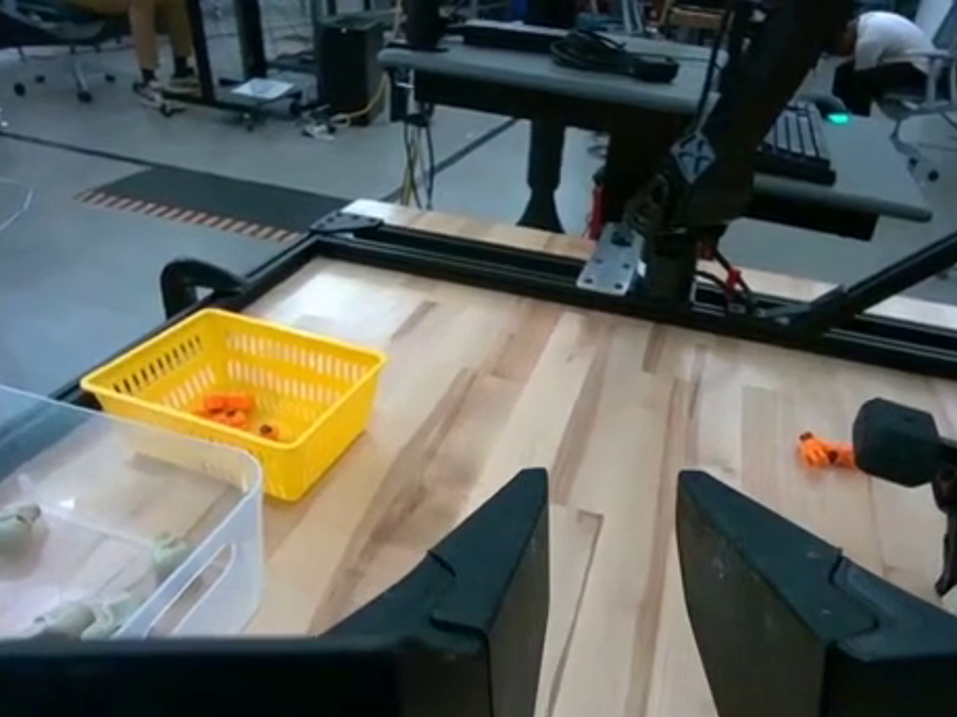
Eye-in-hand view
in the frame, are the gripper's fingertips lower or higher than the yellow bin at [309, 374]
Lower
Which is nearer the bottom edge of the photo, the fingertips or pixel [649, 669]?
Pixel [649, 669]
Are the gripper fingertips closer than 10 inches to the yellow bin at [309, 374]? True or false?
False
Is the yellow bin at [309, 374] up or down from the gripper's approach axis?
Down
